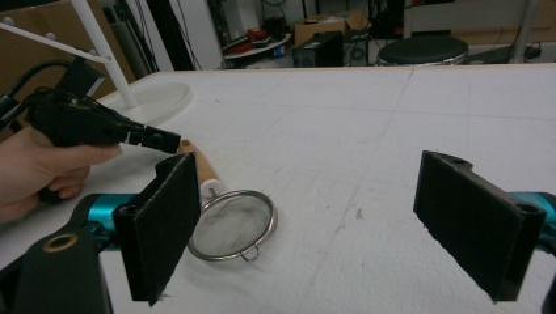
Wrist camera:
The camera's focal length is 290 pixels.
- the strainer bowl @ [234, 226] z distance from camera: 226mm
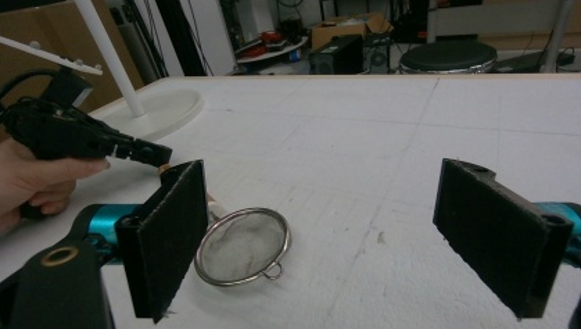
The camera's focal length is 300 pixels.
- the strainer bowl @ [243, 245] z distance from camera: 227mm
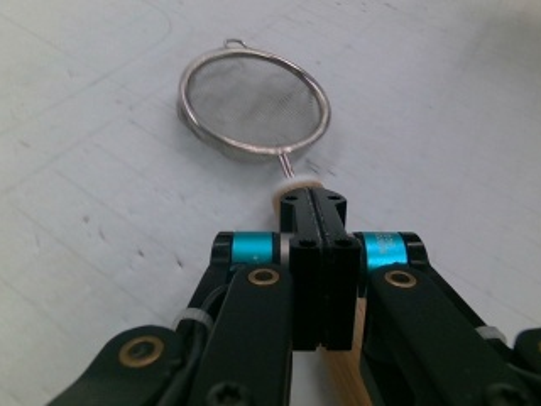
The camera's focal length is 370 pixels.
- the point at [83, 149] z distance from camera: 155mm
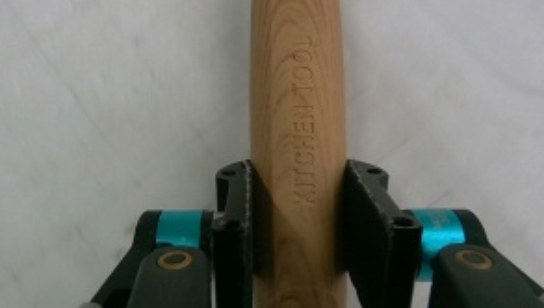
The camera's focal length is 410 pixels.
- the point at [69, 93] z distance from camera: 126mm
